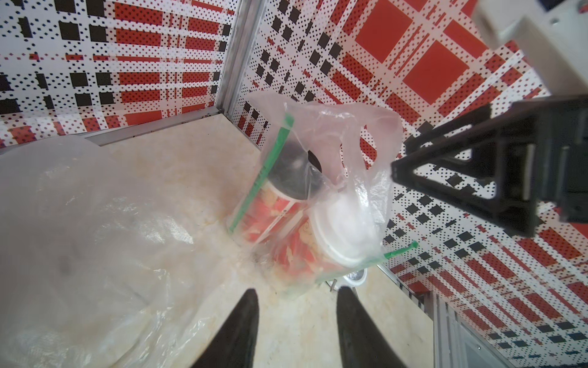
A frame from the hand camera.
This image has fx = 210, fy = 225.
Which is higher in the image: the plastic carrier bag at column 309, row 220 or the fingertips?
the plastic carrier bag at column 309, row 220
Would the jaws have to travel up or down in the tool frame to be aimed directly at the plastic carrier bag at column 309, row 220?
down
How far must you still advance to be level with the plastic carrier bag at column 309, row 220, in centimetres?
about 13.4 cm
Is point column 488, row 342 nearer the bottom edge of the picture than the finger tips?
yes
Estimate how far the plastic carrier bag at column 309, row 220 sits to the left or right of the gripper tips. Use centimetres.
right: 1.4 cm
